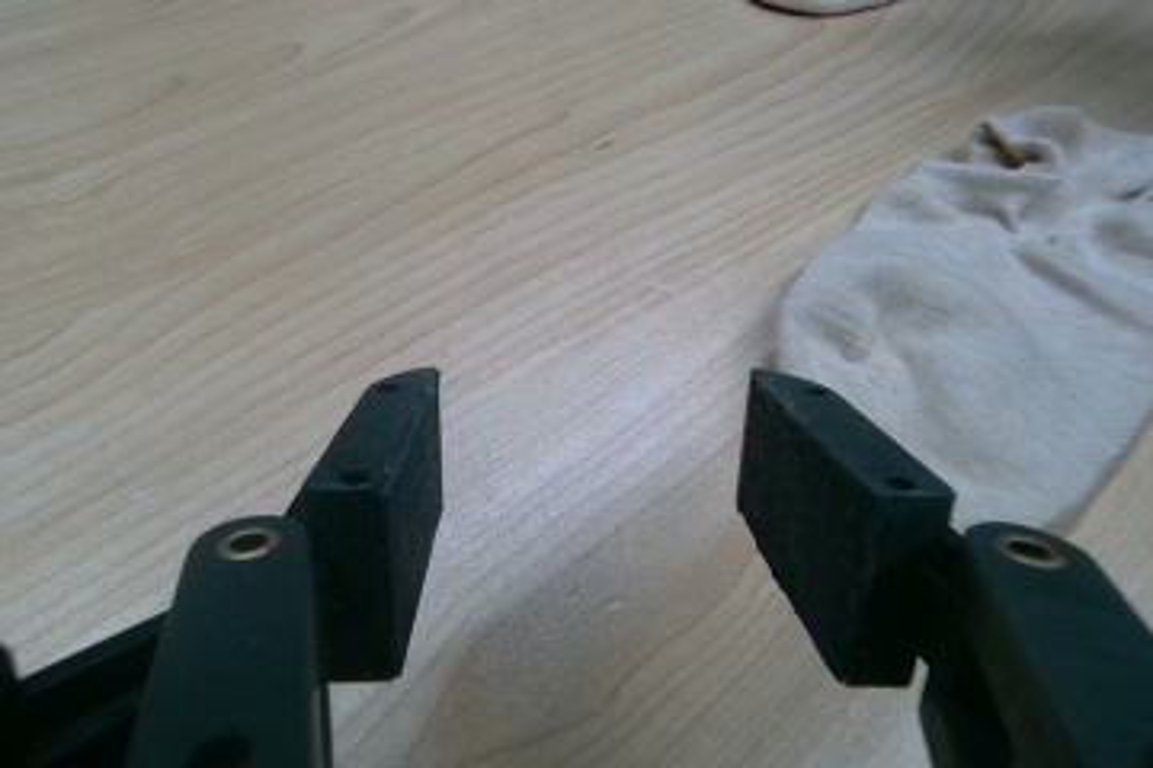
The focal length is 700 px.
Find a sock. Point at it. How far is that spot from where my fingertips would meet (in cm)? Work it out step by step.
Where the fingertips would meet: pixel (584, 430), depth: about 11.4 cm
Sock: pixel (994, 315), depth: about 16.7 cm
Forward = object depth - fingertip depth = 16.7 - 11.4 = 5.3 cm
Right of the fingertips: about 10.4 cm
Down from the fingertips: about -2.4 cm
Total distance = sqrt(forward^2 + right^2 + down^2) = sqrt(5.3^2 + 10.4^2 + (-2.4)^2) = 11.9 cm
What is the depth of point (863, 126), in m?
0.230
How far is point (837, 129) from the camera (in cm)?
22.9
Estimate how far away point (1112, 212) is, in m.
0.194
